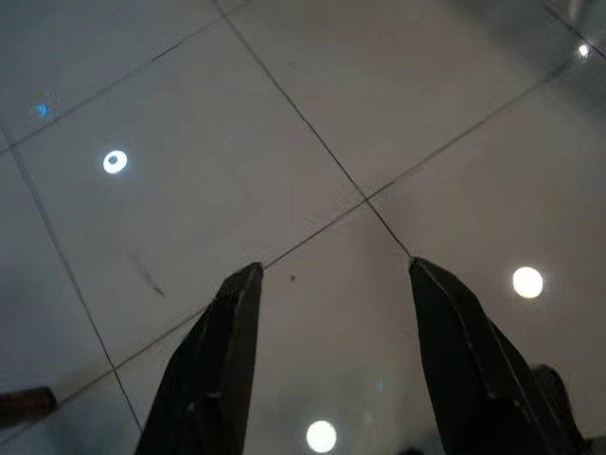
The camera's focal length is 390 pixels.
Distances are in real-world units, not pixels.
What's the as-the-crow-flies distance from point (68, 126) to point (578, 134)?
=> 115.1 centimetres
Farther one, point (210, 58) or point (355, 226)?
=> Point (210, 58)
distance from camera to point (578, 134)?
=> 83.2 centimetres
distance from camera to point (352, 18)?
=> 90.3 centimetres
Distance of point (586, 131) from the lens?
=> 83.2 centimetres
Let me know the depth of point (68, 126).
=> 90.5 centimetres
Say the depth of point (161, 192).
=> 83.0 centimetres
